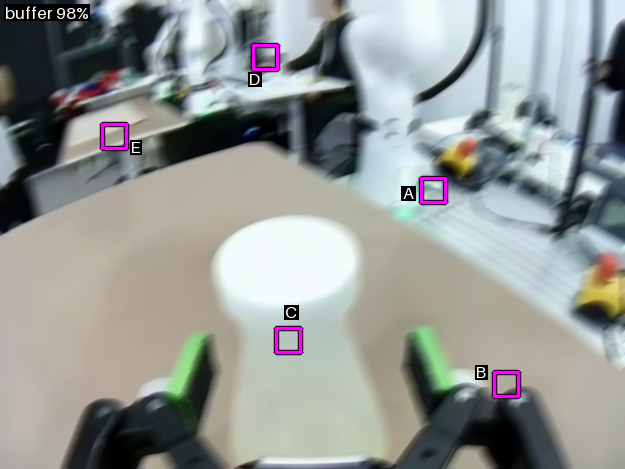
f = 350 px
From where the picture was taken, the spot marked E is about 137.9 cm away.
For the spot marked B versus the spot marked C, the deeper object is the spot marked B.
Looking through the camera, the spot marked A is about 70.4 cm away.
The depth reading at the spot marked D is 394.1 cm.
